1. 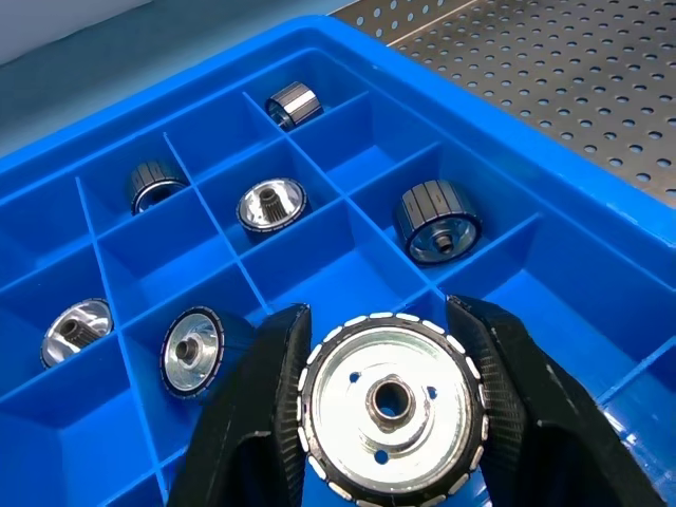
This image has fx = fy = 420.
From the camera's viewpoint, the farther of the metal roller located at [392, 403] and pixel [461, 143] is pixel [461, 143].
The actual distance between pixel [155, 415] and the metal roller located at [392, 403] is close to 0.093 metres.
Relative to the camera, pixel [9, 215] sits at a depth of 0.207 metres.
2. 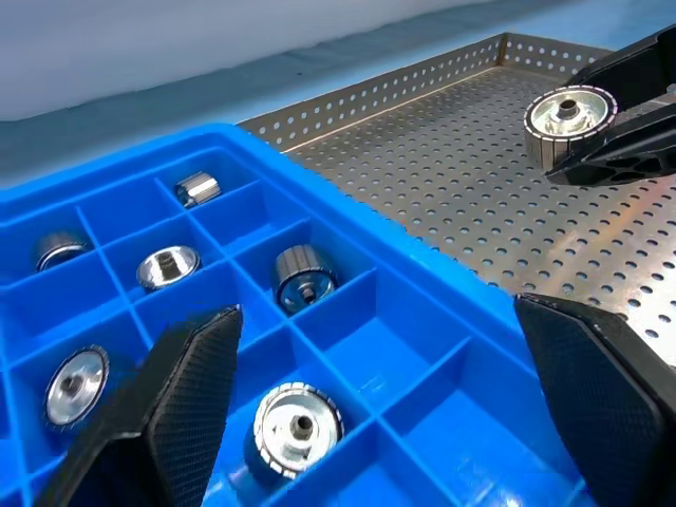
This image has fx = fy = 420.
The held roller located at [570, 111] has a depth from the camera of 0.170 metres.
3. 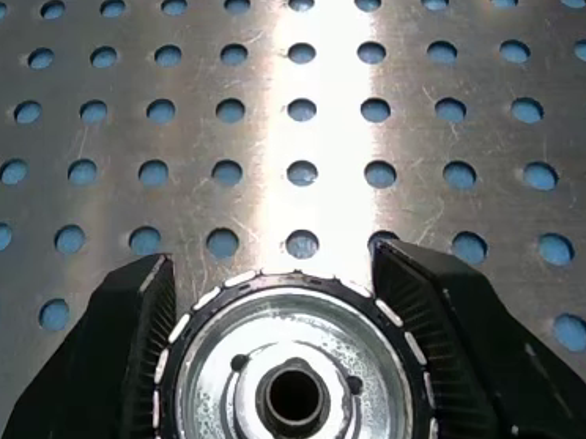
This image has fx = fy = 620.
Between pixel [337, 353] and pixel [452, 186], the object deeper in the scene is pixel [452, 186].
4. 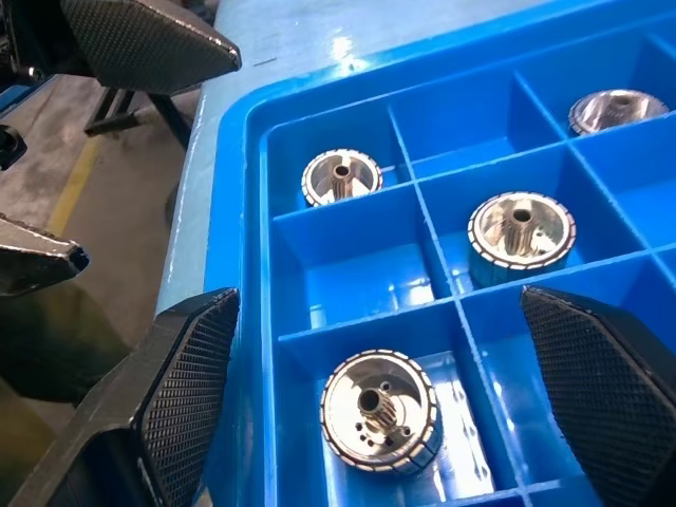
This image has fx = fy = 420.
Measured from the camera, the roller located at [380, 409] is 0.116 metres away.
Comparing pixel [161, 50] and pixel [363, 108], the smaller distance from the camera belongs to pixel [161, 50].
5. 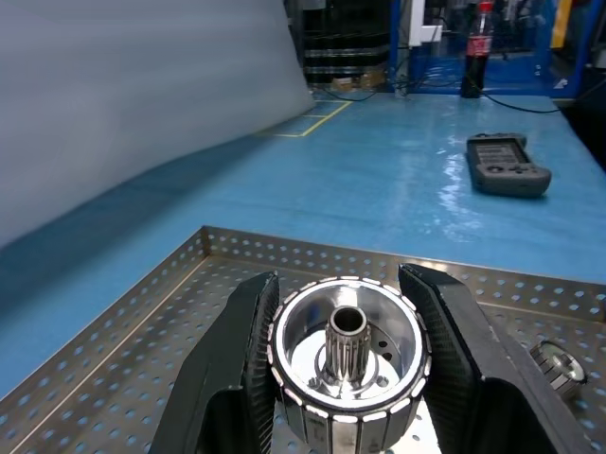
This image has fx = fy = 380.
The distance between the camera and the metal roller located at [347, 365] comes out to 0.074 metres.
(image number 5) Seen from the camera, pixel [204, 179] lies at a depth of 0.639 metres.
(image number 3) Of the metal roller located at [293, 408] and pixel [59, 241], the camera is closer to the metal roller located at [293, 408].
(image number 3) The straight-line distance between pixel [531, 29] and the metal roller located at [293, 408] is 0.104 metres.
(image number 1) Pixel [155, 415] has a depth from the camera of 0.137 metres.
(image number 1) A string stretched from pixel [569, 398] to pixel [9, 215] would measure 0.252 metres.
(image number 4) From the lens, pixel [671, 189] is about 0.163 metres away.
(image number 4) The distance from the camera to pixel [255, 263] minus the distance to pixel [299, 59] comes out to -0.182 metres.
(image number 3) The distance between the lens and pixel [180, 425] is 0.083 metres.
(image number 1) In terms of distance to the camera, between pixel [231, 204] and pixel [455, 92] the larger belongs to pixel [231, 204].
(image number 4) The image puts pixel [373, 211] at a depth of 0.159 metres.
